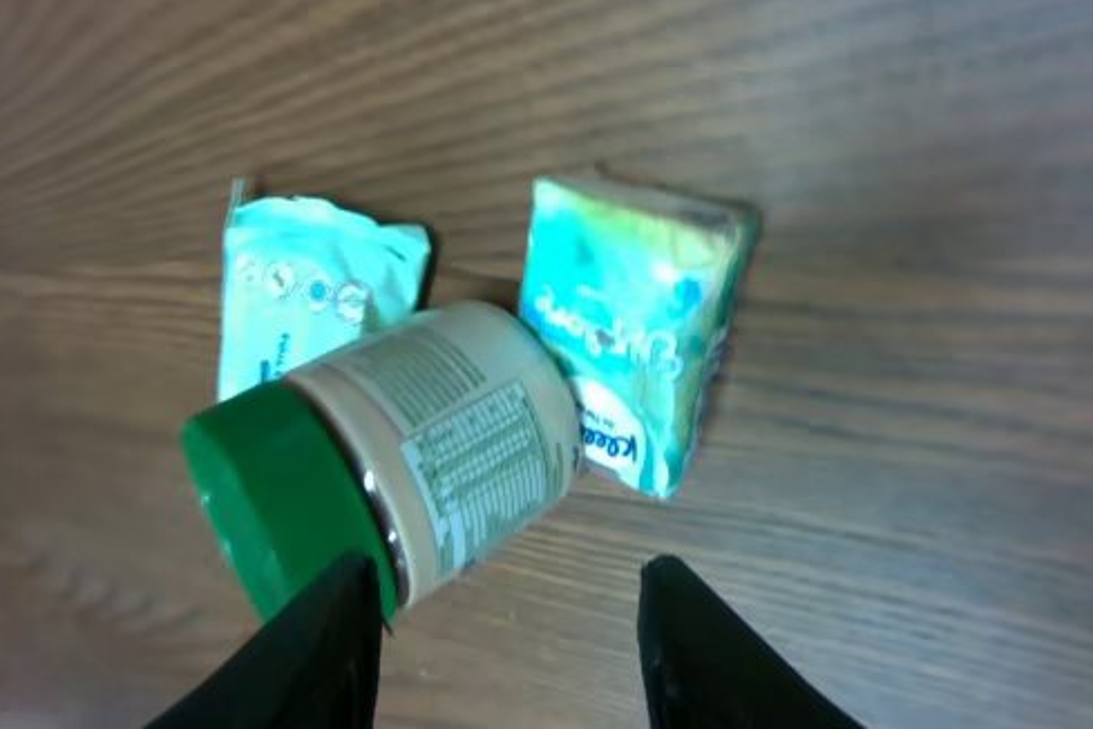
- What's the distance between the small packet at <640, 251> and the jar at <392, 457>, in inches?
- 2.9 inches
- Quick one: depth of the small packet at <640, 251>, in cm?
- 16.8 centimeters
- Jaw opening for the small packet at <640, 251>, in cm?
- 5.1 centimeters
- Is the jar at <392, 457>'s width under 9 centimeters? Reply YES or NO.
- YES
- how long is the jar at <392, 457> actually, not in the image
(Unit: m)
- 0.089 meters
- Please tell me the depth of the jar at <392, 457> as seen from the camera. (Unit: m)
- 0.159 meters
